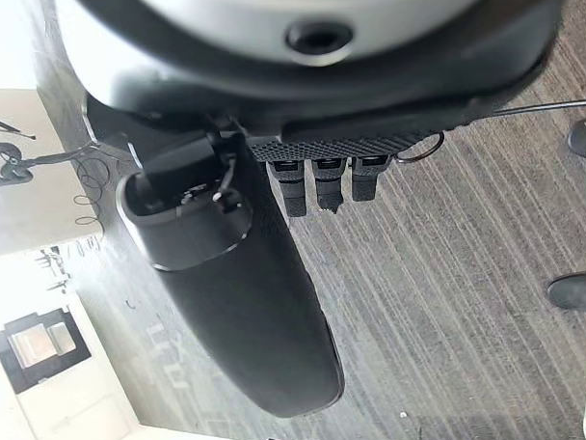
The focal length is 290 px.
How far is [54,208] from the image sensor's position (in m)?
1.796

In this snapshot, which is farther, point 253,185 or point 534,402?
point 534,402

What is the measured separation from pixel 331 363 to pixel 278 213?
5.2 cm

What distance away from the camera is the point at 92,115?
2.39 inches

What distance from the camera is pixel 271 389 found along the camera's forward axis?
0.085 metres

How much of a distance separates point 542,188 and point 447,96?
2.069ft

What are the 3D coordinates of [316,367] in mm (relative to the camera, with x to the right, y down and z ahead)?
(7, 44, 86)

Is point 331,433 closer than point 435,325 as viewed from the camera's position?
No

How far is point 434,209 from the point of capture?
0.630 metres

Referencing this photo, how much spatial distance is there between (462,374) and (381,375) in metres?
0.219

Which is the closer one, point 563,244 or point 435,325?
point 563,244

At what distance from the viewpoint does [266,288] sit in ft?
0.235

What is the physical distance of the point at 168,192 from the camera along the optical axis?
6.6 cm

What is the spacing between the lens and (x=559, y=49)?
0.505 meters

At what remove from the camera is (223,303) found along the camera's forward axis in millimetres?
70

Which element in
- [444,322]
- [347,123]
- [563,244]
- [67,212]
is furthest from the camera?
[67,212]

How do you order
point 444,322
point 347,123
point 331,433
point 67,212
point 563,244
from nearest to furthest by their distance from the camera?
point 347,123, point 563,244, point 444,322, point 331,433, point 67,212

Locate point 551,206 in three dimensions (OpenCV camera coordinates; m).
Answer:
(0.460, -0.023, 0.528)

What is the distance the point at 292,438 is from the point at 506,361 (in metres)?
0.955

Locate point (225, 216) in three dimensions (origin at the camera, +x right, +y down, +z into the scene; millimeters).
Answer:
(-15, -1, 63)

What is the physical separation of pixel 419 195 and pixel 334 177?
0.542 metres

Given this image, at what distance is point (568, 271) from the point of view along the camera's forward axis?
53.1 cm

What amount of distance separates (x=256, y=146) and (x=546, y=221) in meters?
0.652
